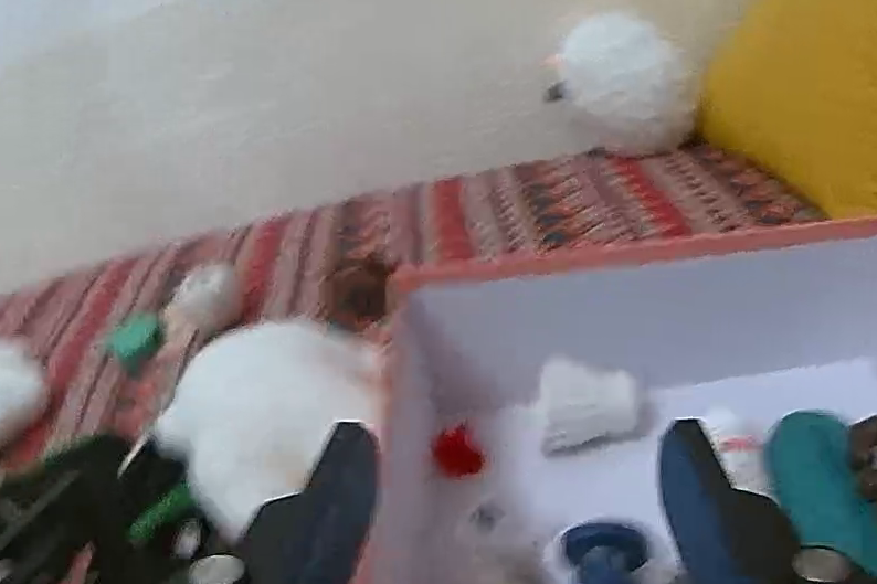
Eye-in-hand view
(1) Where would you grab the round white plush, its left or right side, to pull it in toward the middle of the image?
Solution: Left.
(2) To describe the white cup compared to the yellow cushion at x=855, y=59 in real life, which word is accurate, smaller or bigger?
Solution: Smaller.
(3) Placing ten identical items end to end, which would make the shorter row: ten of the white cup or the yellow cushion at x=855, y=59?
Solution: The white cup.
